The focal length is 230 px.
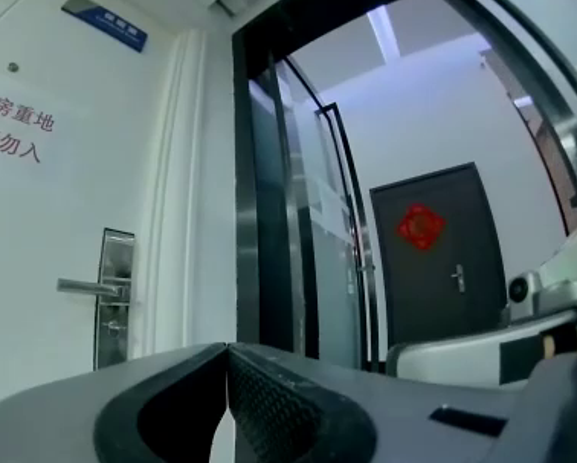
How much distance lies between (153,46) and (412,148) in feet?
12.01

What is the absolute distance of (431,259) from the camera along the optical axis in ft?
9.94

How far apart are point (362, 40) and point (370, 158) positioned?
219.0cm

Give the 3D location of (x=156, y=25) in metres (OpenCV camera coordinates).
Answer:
(-0.435, -0.800, 0.600)

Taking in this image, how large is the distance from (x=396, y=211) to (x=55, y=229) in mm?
3646

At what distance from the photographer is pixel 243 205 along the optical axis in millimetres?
726

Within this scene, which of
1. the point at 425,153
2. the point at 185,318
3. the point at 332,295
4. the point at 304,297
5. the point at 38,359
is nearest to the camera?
the point at 38,359

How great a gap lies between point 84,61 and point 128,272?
0.56 meters

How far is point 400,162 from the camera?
3.40 metres

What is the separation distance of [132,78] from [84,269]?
21.70 inches

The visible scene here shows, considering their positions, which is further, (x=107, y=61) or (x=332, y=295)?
(x=332, y=295)

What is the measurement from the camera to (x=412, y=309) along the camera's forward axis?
2.96 m

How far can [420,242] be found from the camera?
313.0 cm

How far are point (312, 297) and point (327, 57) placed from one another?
4.42 m

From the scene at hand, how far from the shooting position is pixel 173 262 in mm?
458

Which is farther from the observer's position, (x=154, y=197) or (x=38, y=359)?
(x=154, y=197)

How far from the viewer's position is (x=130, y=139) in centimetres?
45.7

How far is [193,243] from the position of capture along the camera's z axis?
1.678 feet

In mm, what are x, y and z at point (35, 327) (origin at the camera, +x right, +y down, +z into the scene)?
(-404, 167, 215)

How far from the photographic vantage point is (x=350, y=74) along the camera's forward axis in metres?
3.54

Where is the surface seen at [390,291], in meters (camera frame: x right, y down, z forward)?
(1.393, 0.784, 3.124)

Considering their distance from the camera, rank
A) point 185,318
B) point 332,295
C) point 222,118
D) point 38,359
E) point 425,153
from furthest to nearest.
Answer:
point 425,153, point 332,295, point 222,118, point 185,318, point 38,359

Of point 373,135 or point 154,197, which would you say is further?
point 373,135
